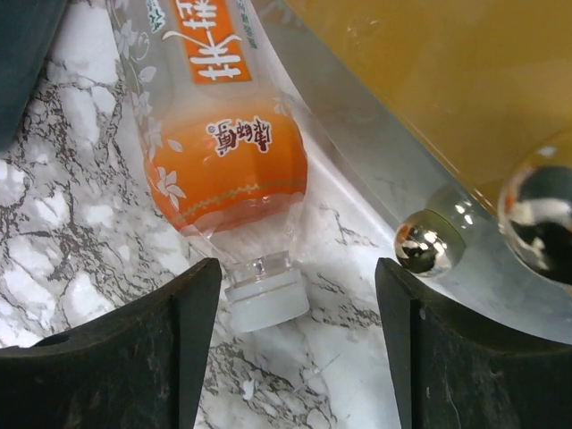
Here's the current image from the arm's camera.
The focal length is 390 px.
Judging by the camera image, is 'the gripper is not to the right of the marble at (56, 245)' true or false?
False.
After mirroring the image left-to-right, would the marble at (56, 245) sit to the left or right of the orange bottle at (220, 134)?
Right.
